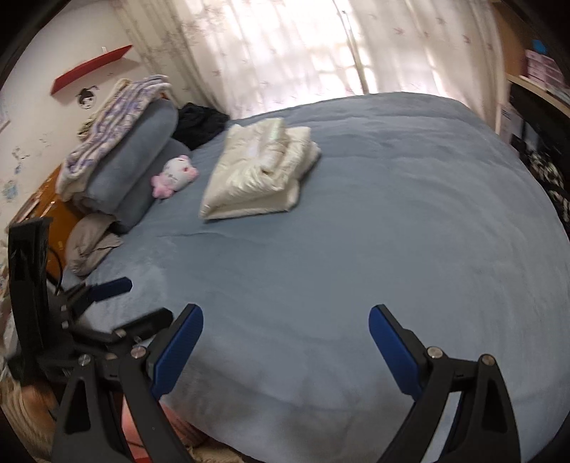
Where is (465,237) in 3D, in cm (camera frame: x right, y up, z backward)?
(34.5, 1.5, -31.4)

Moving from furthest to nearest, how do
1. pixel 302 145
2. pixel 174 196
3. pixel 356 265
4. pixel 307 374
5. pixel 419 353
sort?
pixel 174 196
pixel 302 145
pixel 356 265
pixel 307 374
pixel 419 353

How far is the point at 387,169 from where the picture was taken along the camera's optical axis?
0.518m

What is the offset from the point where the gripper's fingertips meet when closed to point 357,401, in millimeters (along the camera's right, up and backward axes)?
(92, -169, -92)

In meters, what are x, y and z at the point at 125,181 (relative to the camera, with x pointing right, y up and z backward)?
(-0.680, 0.271, -0.713)

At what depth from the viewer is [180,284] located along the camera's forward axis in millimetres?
481

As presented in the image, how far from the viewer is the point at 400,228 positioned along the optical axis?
0.381 metres

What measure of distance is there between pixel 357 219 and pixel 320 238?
89mm

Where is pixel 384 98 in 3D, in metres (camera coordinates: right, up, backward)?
(0.521, 0.774, -0.876)

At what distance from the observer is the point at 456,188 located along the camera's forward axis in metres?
0.399

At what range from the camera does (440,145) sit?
0.510 metres

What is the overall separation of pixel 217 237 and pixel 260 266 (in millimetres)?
187

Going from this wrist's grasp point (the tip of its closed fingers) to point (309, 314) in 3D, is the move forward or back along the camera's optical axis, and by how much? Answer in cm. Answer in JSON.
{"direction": "forward", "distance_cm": 20.6}

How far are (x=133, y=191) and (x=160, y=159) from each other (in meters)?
0.225

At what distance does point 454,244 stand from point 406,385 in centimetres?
36.6

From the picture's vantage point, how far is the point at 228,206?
54.7cm

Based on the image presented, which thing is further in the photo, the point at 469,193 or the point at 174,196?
the point at 174,196

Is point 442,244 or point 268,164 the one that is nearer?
point 442,244

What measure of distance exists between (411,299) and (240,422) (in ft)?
1.054

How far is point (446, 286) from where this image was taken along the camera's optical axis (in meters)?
0.277

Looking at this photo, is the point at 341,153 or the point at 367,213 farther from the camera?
the point at 341,153

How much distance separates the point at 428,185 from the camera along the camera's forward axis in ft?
1.417

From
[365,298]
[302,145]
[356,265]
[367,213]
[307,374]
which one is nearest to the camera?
[307,374]

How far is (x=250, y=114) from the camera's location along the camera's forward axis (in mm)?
1368

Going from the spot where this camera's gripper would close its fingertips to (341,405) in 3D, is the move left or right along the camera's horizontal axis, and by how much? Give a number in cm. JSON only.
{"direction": "right", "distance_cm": 7.2}

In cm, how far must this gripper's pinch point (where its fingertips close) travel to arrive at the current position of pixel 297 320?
22.3

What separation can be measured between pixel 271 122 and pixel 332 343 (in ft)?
1.756
